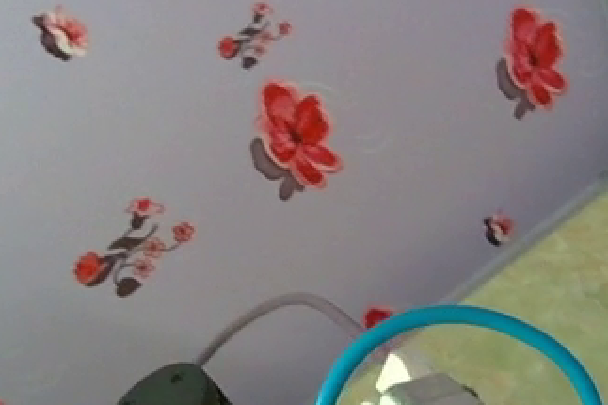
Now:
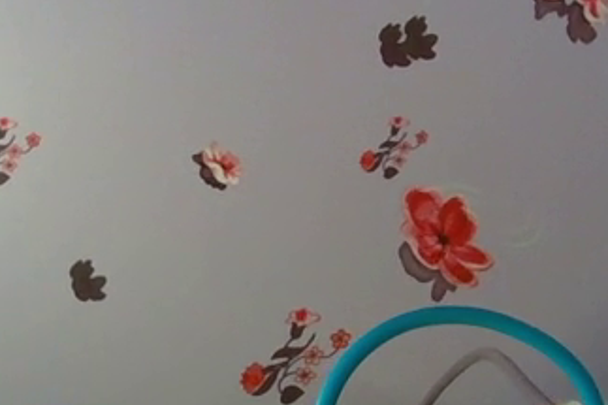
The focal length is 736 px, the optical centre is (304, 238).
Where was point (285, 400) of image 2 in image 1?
[121, 292]
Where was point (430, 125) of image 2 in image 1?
[294, 16]
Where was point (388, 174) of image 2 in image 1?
[247, 63]
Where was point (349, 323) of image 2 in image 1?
[194, 215]
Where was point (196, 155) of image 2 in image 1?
[37, 17]
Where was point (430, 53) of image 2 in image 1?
out of view
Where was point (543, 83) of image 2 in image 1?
out of view
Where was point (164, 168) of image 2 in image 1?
out of view
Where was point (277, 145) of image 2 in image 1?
[130, 18]
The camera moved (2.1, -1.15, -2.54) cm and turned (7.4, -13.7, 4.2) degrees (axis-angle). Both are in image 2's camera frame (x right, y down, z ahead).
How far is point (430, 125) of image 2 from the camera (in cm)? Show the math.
Same point in image 1: (294, 16)
Lens distortion: small
Corrected for the turn = (294, 16) rotated by (-7.4, 13.7, -4.2) degrees = (458, 108)
Shift in x = 458 - 430 = 28 px
Pixels from centre = 458 - 304 = 154 px
Depth = (focal length * move right - pixels from centre * move ahead) / shift = (736 * 2.1 - 154 * (-2.54)) / 28 = (1545.6 - (-391.16)) / 28 = 1936.76 / 28 = 69.2 cm
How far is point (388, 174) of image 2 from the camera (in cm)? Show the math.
Same point in image 1: (247, 63)
Lens distortion: small
Corrected for the turn = (247, 63) rotated by (-7.4, 13.7, -4.2) degrees = (414, 158)
Shift in x = 414 - 388 = 26 px
Pixels from centre = 414 - 304 = 110 px
Depth = (focal length * move right - pixels from centre * move ahead) / shift = (736 * 2.1 - 110 * (-2.54)) / 26 = (1545.6 - (-279.4)) / 26 = 1825 / 26 = 70.2 cm
